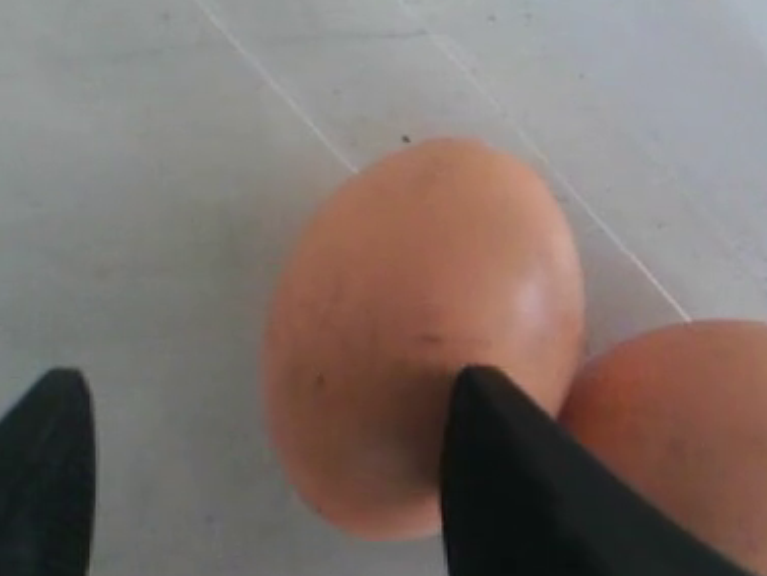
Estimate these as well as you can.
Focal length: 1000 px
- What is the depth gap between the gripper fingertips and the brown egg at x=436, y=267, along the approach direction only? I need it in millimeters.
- 12 mm
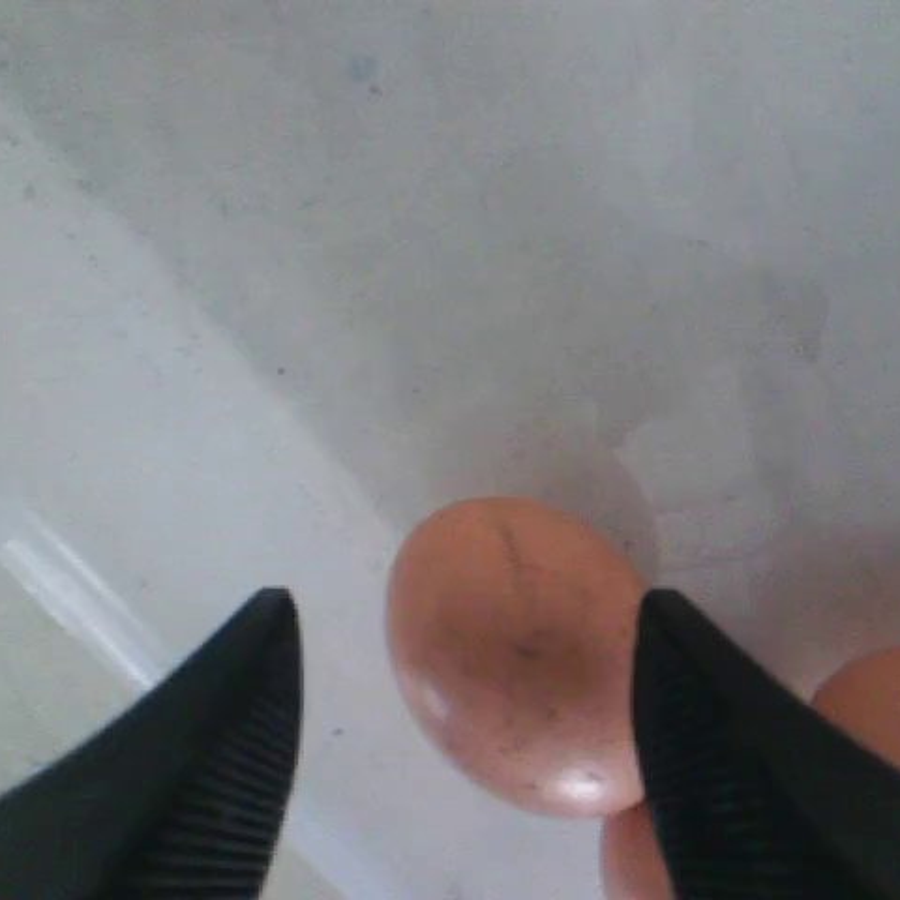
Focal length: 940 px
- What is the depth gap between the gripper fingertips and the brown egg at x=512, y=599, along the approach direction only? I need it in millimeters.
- 23 mm
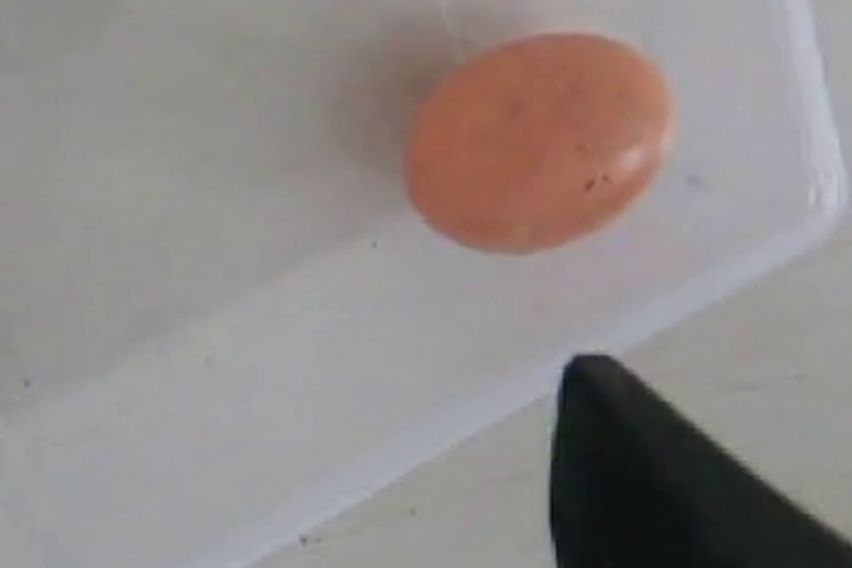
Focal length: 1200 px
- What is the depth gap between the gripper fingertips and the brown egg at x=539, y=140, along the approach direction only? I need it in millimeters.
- 115 mm
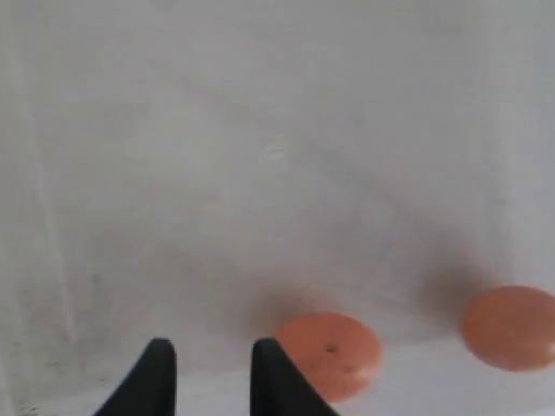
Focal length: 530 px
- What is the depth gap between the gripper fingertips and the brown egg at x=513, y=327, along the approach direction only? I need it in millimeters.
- 128 mm
